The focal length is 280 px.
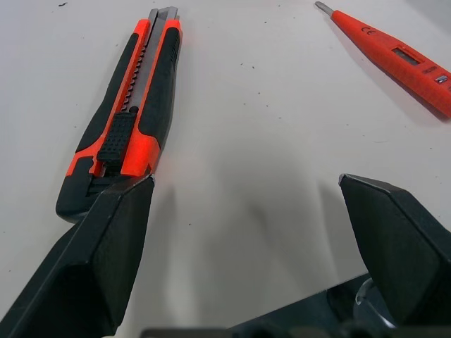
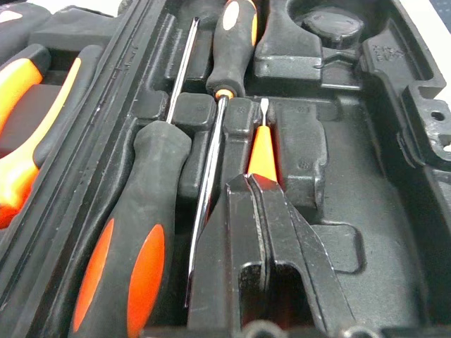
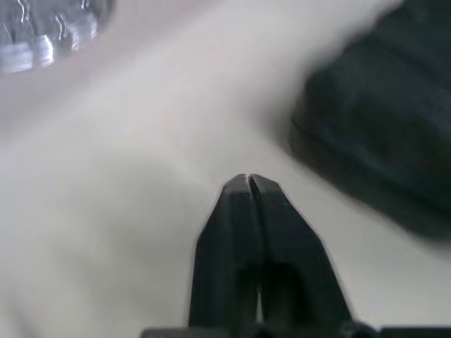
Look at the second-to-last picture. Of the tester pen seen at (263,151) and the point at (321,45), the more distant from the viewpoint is the point at (321,45).
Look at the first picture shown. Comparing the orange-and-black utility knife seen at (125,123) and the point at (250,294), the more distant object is the orange-and-black utility knife seen at (125,123).
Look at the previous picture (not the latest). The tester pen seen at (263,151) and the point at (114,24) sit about 11.3 cm from each other.
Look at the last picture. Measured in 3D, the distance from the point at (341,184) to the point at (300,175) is 2.3 cm.
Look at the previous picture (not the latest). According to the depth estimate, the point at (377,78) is 13.3 cm from the camera.
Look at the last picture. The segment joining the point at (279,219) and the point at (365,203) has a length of 10.4 cm.
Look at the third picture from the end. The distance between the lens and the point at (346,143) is 13.5 cm.
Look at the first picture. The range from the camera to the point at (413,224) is 6.5 cm.
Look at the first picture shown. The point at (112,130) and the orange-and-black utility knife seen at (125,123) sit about 0.6 cm from each other.
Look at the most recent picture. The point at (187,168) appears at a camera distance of 15.9 cm.
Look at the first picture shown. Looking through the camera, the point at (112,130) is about 12.8 cm away.
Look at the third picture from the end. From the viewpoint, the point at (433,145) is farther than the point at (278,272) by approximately 2.3 cm.
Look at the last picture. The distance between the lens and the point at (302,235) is 6.5 cm.
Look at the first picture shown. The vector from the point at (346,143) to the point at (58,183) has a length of 13.4 cm.
